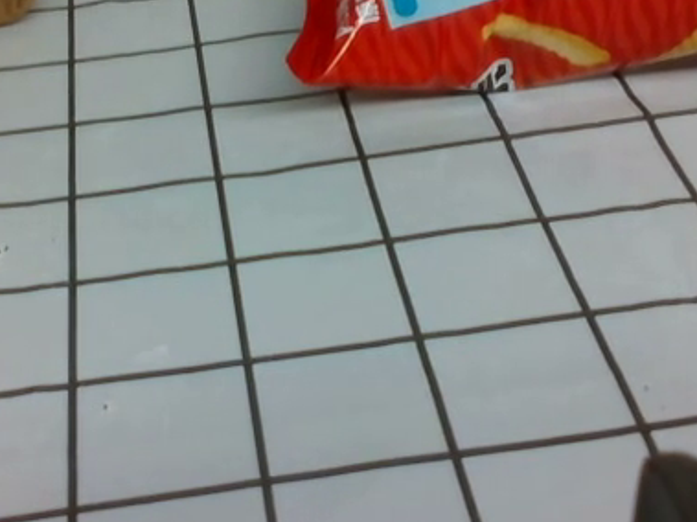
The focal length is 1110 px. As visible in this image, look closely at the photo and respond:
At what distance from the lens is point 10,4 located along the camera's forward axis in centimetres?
43.1

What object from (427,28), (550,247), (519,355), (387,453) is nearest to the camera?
(387,453)

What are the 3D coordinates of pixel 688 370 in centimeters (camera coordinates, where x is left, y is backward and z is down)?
(-9.5, -32.4, 3.1)

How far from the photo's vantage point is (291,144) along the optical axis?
1.295 ft

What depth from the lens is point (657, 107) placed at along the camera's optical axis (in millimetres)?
413

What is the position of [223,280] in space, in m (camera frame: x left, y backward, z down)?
(0.039, -0.345, 0.006)

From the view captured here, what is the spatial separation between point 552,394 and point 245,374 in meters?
0.086

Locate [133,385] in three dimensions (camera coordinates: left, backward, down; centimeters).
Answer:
(6.1, -31.4, 3.5)

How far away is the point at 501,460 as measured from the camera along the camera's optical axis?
0.984 ft

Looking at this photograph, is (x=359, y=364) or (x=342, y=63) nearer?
(x=359, y=364)

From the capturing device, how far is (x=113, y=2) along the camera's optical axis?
0.462 meters

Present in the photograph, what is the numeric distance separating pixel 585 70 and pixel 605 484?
6.90 inches

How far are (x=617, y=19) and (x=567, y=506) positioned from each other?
18.4 centimetres

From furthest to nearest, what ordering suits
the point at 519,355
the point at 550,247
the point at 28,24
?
the point at 28,24 > the point at 550,247 > the point at 519,355

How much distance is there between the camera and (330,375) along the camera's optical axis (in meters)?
0.319

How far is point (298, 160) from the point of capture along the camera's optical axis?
1.273 feet

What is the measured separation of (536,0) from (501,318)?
0.121 m

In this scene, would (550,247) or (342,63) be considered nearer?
(550,247)

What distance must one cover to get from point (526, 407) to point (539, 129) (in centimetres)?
12.7

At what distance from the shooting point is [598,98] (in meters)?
0.417

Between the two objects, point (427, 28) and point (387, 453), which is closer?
point (387, 453)

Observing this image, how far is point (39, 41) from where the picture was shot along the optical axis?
0.439 meters

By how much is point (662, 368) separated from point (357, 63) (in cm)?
14.7
